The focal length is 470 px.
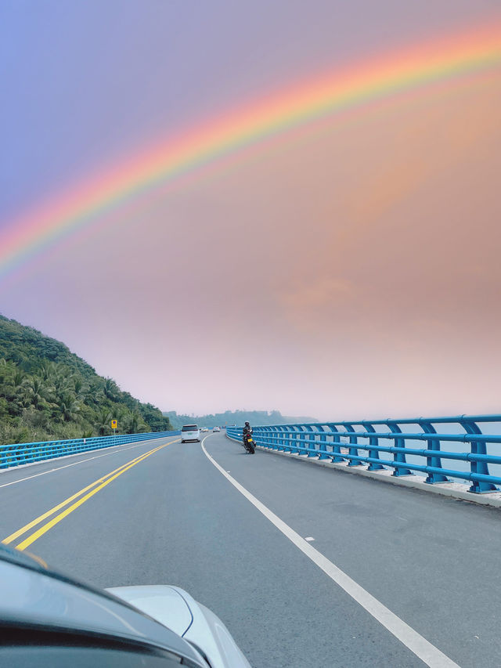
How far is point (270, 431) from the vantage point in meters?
28.5

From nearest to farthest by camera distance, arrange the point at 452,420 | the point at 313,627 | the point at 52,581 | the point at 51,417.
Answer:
the point at 52,581 < the point at 313,627 < the point at 452,420 < the point at 51,417

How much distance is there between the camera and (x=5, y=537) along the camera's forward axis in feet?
22.9

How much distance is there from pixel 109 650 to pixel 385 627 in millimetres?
2967

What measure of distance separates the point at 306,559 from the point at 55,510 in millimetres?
6147

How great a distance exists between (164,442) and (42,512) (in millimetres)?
43959

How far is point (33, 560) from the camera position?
1.34 metres

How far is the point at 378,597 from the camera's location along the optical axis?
4031 millimetres

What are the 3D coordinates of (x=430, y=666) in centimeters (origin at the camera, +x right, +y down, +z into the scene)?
(108, 200, 285)

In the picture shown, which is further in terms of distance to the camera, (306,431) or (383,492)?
(306,431)

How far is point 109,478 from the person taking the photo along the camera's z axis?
15.2m

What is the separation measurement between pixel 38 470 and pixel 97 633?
880 inches

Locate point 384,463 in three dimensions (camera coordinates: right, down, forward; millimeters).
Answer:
(3261, 3156, 11492)

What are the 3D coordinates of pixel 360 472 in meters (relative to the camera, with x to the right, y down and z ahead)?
(2.97, 3.74, 12.78)

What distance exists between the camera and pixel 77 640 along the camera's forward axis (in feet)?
3.67

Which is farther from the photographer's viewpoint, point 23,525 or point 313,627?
point 23,525

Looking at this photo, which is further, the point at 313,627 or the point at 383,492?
the point at 383,492

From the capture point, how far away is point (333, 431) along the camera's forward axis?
52.5 ft

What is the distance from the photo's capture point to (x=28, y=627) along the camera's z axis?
3.39 feet

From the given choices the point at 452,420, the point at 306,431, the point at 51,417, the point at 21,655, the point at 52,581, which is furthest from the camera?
the point at 51,417

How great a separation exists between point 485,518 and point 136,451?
29536 millimetres

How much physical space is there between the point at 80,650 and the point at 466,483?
9406mm

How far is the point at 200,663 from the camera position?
1433mm
